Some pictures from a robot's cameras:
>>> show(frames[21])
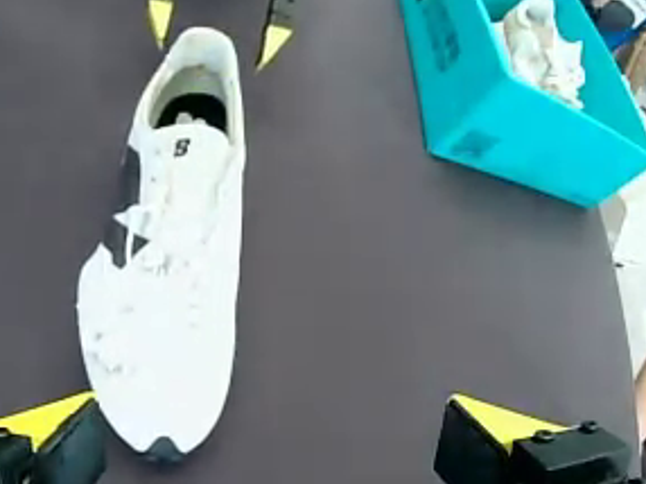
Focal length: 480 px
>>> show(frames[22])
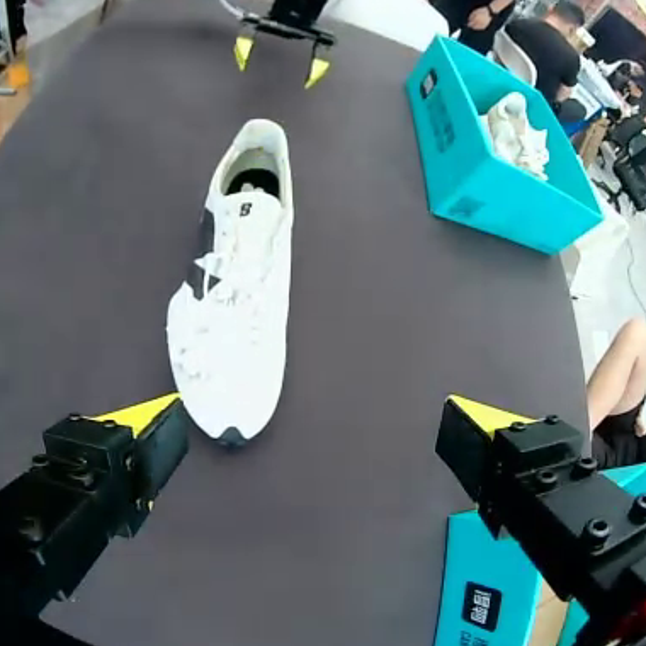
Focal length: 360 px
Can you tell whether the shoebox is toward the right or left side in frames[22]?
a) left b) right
b) right

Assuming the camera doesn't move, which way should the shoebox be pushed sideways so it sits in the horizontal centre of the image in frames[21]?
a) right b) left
b) left

